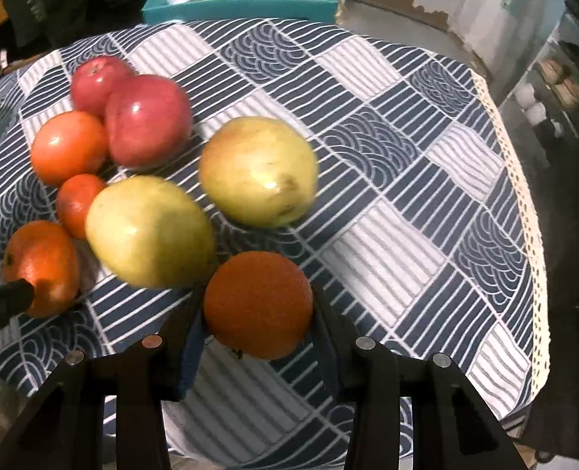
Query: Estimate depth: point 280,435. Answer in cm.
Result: Close to 11.5 centimeters.
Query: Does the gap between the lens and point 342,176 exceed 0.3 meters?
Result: no
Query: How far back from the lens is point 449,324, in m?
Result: 0.165 meters, roughly.
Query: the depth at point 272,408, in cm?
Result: Around 12.6 centimeters.
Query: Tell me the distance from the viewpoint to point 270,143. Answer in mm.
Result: Point 270,143 sits about 135 millimeters away.
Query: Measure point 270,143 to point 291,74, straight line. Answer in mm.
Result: Best guess: 146 millimeters.
